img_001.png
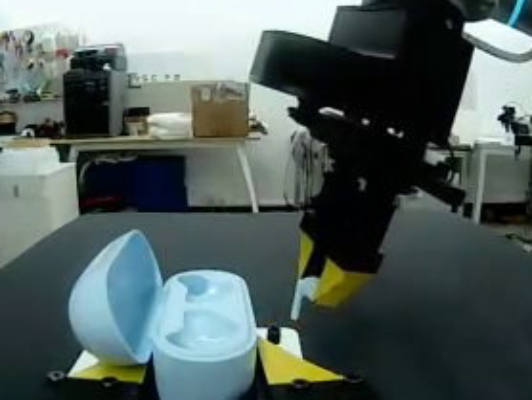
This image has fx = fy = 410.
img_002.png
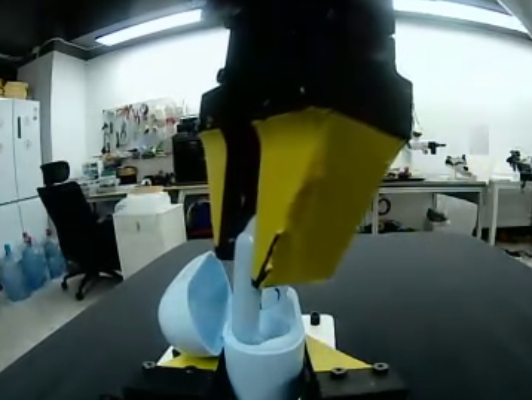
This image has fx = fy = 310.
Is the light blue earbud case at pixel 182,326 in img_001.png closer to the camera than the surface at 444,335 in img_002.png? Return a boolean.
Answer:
True
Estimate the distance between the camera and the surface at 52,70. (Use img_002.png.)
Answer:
Around 2.81 m.
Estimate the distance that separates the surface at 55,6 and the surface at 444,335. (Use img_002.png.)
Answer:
Around 4.40 m.
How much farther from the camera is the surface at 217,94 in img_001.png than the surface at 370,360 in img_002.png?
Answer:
2.13 m.
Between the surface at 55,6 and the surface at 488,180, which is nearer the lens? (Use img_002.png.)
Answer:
The surface at 488,180.
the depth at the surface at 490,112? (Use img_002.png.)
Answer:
Around 2.59 m.
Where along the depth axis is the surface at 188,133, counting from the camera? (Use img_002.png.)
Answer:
Around 2.74 m.
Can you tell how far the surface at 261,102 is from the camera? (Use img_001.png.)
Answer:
Around 2.98 m.
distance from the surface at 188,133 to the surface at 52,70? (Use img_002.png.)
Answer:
Around 2.00 m.
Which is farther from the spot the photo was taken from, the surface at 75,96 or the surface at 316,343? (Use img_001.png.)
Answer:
The surface at 75,96.
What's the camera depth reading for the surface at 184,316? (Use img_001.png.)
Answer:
Around 0.10 m.
